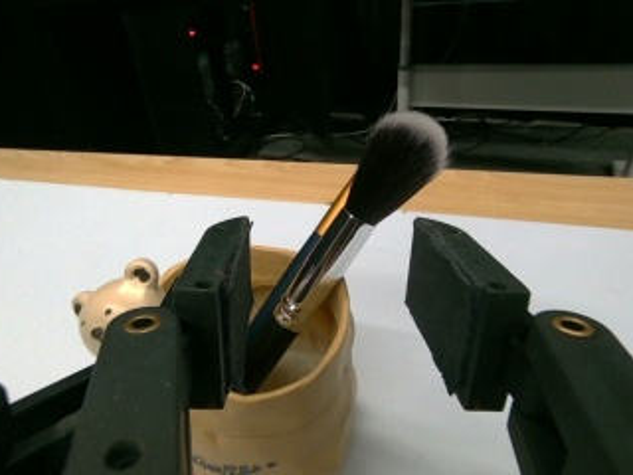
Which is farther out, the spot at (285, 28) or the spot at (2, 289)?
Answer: The spot at (285, 28), it's more distant.
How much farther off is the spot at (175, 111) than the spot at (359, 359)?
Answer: Approximately 1200 mm.
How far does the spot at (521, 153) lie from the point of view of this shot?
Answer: 1737 mm, roughly.
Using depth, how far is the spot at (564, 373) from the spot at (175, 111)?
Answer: It comes to 1517 mm.
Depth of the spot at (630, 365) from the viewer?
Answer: About 62 mm.
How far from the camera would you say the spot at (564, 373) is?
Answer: Close to 61 mm.
